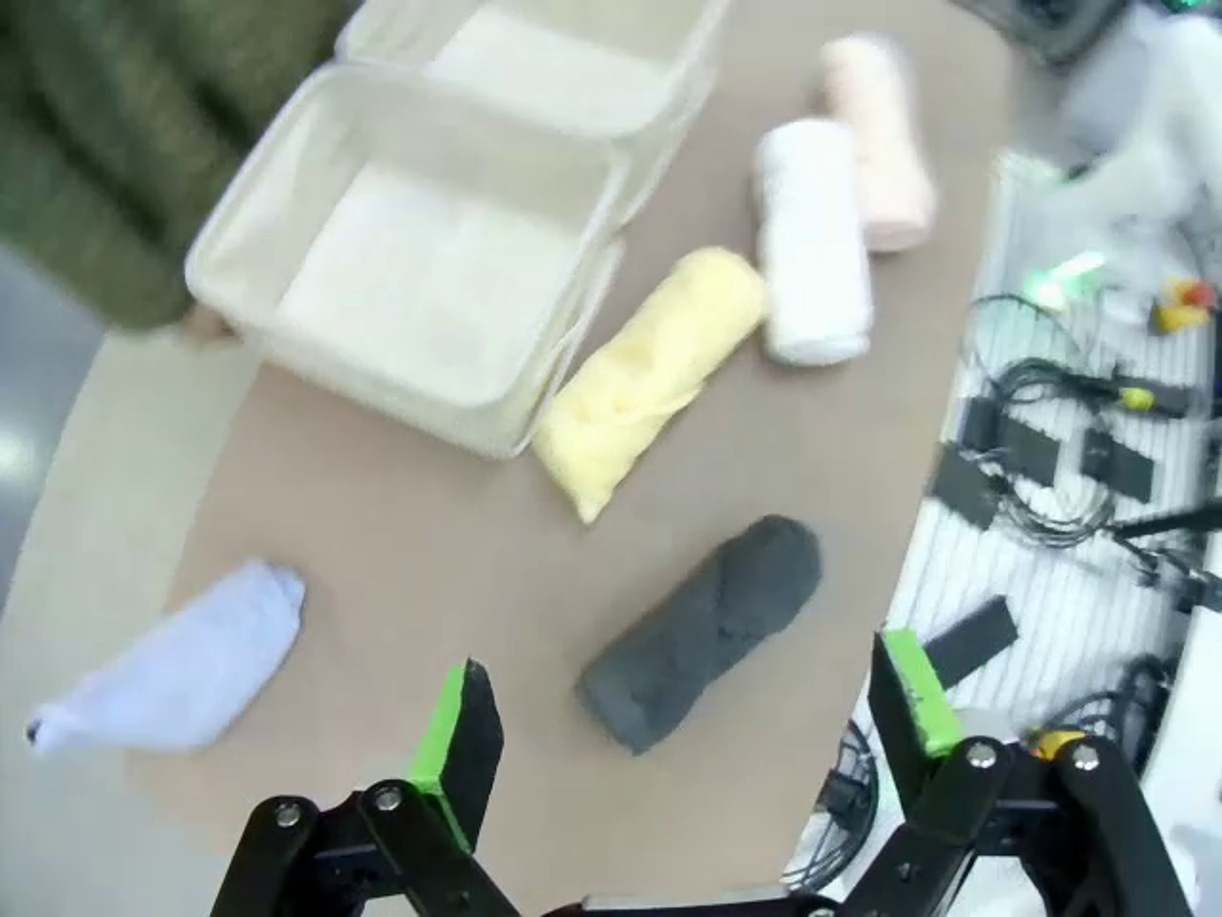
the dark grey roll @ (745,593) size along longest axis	8.0 inches
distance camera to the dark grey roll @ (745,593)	18.9 inches
